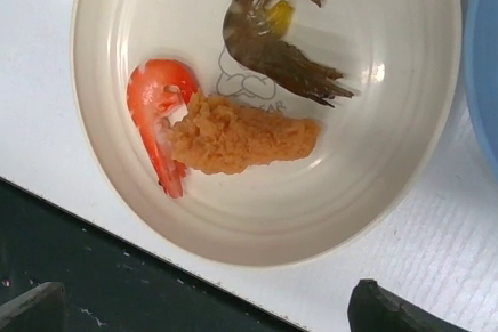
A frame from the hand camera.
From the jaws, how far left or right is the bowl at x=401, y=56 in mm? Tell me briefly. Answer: 82 mm to the right to line up with the bowl at x=401, y=56.
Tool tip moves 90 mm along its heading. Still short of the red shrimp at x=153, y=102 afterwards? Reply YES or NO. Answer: YES
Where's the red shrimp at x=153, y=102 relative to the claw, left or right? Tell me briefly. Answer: Looks like left.
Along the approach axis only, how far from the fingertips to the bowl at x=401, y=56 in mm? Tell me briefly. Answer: Approx. 109 mm.
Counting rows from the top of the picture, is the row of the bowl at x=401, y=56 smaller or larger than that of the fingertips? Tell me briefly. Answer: The row number is smaller for the bowl at x=401, y=56.
